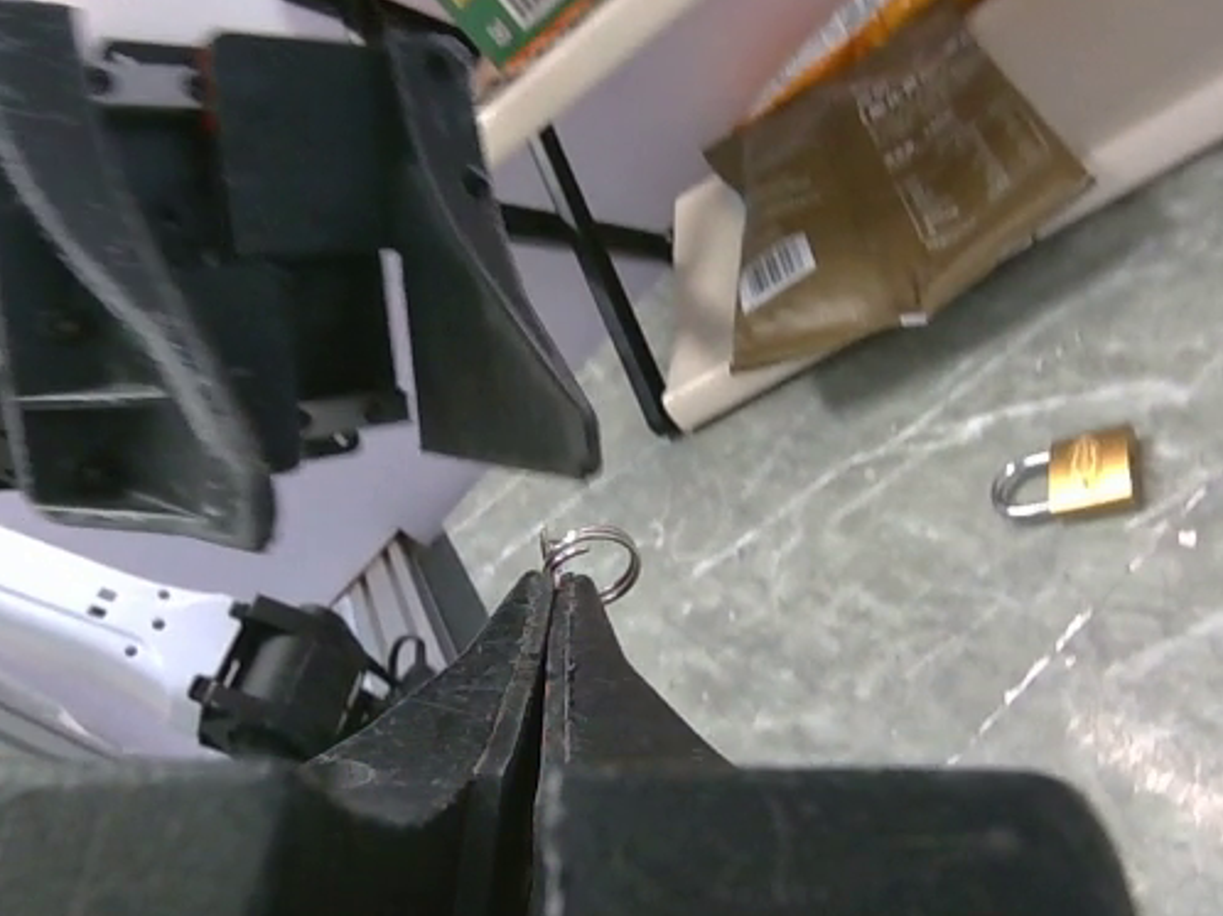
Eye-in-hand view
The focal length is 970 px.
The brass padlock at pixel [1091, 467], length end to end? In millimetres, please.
approx. 62 mm
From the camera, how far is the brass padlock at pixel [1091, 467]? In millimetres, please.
approx. 380 mm
